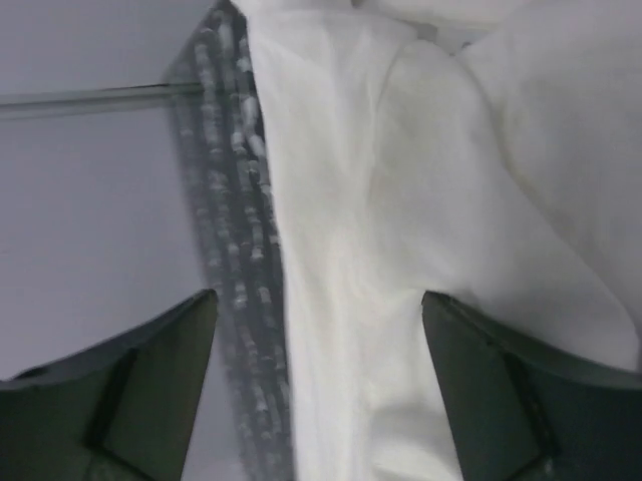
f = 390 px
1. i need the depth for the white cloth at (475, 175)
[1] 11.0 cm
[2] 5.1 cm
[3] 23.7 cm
[1] 11.0 cm
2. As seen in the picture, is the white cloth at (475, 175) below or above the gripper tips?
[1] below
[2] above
[2] above
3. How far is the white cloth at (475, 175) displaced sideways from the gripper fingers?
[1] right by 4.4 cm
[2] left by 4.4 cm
[1] right by 4.4 cm
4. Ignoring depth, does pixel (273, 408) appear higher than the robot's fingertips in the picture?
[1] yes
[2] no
[2] no
